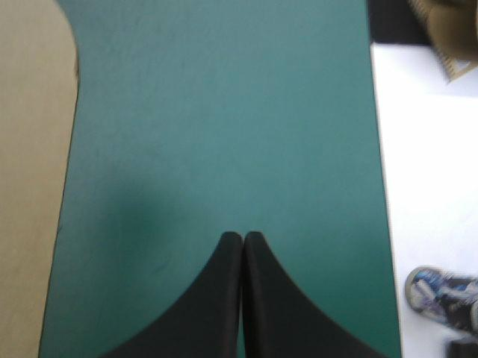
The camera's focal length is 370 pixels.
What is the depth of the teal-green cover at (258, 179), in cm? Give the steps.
Real size ≈ 31.2 cm
Edges: (66, 179), (382, 179)
Apparent size = 382 - 66 = 316 px
Distance = focal length · real size / apparent size = 370 · 31.2 / 316 = 36.5 cm
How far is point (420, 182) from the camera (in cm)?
42.3
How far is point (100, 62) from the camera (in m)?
0.329
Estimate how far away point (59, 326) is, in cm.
29.7
